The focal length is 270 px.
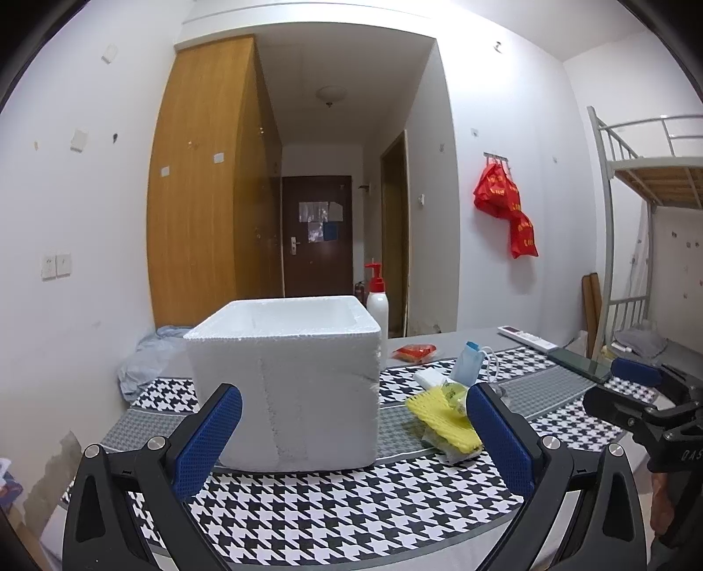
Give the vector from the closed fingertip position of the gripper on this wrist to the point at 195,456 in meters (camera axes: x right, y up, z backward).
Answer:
(-0.051, -0.013, 0.064)

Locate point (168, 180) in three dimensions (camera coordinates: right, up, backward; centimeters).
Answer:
(-108.2, 73.6, -118.3)

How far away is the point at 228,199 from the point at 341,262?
2.763 m

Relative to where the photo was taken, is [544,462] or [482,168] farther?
[482,168]

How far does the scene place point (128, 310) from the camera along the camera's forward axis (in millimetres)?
1061

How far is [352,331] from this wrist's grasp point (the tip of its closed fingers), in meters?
0.094

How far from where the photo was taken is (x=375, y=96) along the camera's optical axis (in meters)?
2.127

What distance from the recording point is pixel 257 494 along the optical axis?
21.2 centimetres

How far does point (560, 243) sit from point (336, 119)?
277.4 centimetres

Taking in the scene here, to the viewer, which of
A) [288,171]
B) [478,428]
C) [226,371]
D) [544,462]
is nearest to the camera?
[544,462]

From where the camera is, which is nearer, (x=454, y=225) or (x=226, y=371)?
(x=226, y=371)

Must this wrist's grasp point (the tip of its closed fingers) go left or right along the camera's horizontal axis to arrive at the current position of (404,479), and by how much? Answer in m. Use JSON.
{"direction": "right", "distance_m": 0.054}

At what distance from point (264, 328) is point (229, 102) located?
1.579 meters

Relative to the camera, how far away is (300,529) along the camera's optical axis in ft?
0.578

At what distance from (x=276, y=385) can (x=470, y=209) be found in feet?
5.042

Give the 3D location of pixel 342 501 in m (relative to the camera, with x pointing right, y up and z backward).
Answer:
(-0.011, -0.189, -0.212)

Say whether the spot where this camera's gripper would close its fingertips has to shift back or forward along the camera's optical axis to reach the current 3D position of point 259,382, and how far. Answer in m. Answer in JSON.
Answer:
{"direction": "forward", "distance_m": 0.088}

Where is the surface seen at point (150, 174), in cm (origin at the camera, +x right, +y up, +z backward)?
(-123.1, 79.6, -114.4)

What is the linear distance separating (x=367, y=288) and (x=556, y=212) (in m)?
2.765

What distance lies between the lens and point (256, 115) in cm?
161.9

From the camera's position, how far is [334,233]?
3893 mm

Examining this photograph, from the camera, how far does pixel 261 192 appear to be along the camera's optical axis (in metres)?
2.105

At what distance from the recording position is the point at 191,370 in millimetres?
209

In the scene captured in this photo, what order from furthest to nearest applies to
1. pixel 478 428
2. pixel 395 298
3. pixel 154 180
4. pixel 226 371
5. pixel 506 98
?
pixel 395 298
pixel 506 98
pixel 154 180
pixel 226 371
pixel 478 428

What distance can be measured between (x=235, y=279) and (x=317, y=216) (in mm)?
2665

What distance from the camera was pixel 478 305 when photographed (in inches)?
60.47
